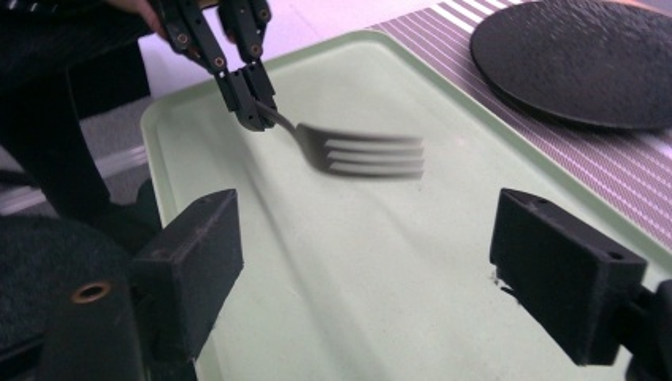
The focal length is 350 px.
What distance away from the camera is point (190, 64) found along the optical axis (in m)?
0.39

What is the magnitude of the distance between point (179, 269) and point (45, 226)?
287 mm

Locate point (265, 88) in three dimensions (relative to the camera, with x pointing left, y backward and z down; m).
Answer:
(0.045, -0.226, -0.068)

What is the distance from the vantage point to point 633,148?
263 mm

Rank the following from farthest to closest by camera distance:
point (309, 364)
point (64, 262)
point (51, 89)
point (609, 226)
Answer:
point (51, 89), point (64, 262), point (609, 226), point (309, 364)

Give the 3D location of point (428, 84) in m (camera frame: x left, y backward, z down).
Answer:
(-0.090, -0.327, -0.101)

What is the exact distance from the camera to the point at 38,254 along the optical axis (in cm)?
24.4

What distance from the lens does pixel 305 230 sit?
9.47 inches

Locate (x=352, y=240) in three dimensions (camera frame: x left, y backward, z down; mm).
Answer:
(-12, -233, 33)

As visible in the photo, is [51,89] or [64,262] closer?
[64,262]

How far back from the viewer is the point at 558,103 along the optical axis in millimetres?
282

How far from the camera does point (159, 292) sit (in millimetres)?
66

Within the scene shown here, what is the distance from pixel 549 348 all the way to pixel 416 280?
77mm

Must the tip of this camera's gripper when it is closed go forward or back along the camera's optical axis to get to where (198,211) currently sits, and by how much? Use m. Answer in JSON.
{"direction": "back", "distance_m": 0.026}

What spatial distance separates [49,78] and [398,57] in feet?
1.17

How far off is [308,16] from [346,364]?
403mm

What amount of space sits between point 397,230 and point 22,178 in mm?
1447

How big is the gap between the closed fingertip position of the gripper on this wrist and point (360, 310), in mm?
111

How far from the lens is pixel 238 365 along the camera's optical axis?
19.1 cm

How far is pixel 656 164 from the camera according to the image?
252 millimetres

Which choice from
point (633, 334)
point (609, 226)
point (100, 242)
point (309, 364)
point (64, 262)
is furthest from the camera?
point (100, 242)

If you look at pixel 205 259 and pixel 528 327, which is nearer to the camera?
pixel 205 259

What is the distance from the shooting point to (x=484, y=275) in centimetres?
21.0

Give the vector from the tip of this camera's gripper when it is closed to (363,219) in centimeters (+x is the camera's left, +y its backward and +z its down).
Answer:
(-1.1, -12.9, 1.2)

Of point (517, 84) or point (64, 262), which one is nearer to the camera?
point (64, 262)

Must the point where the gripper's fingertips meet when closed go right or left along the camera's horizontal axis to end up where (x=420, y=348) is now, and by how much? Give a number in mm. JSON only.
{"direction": "right", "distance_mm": 38}

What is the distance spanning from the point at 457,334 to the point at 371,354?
0.05 metres
